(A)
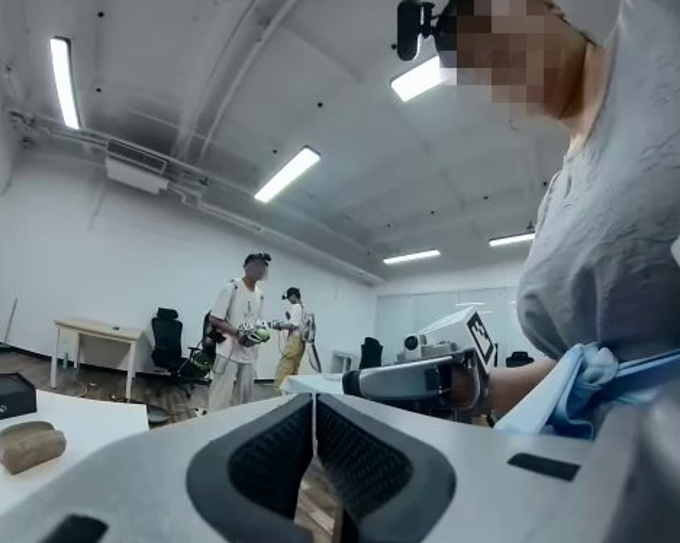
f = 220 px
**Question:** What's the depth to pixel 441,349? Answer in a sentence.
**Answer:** The range from the camera to pixel 441,349 is 22 cm.

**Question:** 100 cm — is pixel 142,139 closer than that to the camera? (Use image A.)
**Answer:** no

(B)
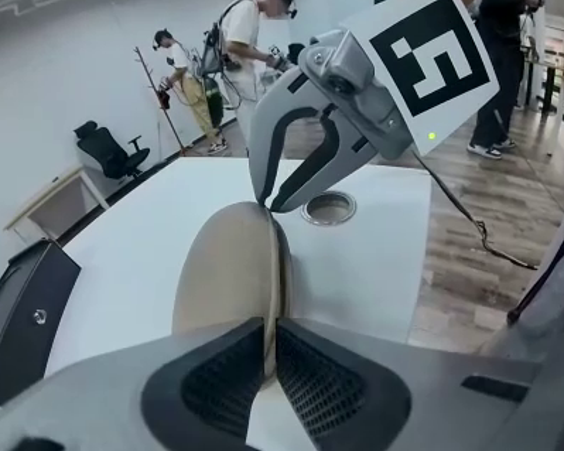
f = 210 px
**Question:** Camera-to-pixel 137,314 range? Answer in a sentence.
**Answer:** From the lens, pixel 137,314 is about 20 cm away.

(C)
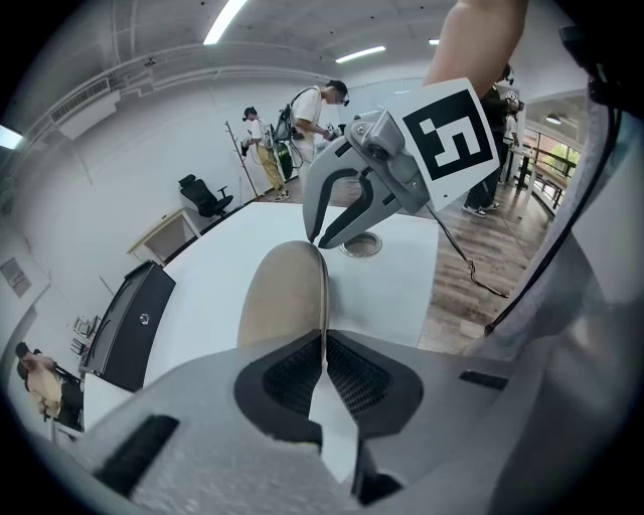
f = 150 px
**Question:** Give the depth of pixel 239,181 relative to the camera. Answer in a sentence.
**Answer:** The camera depth at pixel 239,181 is 281 cm.

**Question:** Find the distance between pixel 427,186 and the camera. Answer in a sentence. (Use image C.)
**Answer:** In camera coordinates, pixel 427,186 has a depth of 10 cm.

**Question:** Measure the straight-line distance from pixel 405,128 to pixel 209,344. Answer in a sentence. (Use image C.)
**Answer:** distance from pixel 405,128 to pixel 209,344 is roughly 29 cm

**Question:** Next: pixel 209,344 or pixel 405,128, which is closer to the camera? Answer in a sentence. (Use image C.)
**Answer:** Of pixel 209,344 and pixel 405,128, the shallower in depth is pixel 405,128.

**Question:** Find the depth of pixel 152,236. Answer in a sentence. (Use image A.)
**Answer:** The estimated depth of pixel 152,236 from the camera is 268 cm.

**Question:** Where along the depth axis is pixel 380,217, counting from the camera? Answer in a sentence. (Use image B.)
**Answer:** Along the camera's viewing axis, pixel 380,217 is 22 cm out.

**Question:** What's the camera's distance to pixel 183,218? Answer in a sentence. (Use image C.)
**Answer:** The distance between the lens and pixel 183,218 is 220 cm.

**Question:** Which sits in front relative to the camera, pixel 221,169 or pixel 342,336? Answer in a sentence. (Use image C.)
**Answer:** Of pixel 221,169 and pixel 342,336, the one in front from the camera's view is pixel 342,336.

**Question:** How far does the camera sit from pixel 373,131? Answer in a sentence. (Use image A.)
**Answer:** The photo places pixel 373,131 at a depth of 265 cm.

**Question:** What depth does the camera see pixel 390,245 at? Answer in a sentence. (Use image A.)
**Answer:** Pixel 390,245 lies at roughly 564 cm from the camera.

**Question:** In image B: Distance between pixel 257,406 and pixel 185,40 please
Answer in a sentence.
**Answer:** A string stretched from pixel 257,406 to pixel 185,40 would measure 426 cm.

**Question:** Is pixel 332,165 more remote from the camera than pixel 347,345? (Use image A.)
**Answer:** no

